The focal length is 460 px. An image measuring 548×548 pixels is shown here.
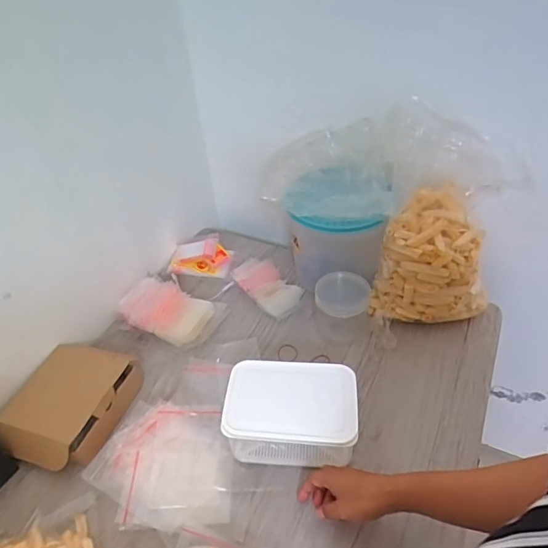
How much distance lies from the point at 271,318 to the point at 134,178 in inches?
20.08

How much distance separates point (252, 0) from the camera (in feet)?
2.127

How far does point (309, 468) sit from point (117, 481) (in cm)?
27.6

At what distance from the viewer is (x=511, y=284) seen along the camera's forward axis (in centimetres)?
96.9

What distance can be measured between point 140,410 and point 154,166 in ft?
1.971

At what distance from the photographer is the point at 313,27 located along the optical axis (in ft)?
2.001

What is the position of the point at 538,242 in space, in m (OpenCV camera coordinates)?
(0.511, -0.061, 0.880)

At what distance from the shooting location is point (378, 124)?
786 mm

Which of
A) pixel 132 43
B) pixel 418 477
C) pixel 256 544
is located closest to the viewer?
pixel 418 477

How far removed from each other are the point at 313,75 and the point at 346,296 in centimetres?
38.9

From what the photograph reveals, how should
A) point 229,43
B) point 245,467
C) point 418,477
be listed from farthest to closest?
point 229,43 > point 245,467 > point 418,477

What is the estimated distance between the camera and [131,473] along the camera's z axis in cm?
65.5

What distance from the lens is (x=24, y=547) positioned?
0.545 m

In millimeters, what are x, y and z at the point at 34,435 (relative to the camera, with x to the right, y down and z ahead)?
(-358, 241, 680)

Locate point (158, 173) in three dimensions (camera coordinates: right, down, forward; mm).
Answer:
(-280, -243, 1104)

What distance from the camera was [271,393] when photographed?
66.8 centimetres

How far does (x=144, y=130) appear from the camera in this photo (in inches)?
40.11

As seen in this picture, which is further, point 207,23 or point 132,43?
point 132,43

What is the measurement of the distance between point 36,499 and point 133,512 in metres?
0.187

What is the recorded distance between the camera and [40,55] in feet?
2.901

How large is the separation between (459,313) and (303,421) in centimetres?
37.2

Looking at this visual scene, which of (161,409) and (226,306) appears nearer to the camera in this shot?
(161,409)

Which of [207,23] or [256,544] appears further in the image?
[207,23]
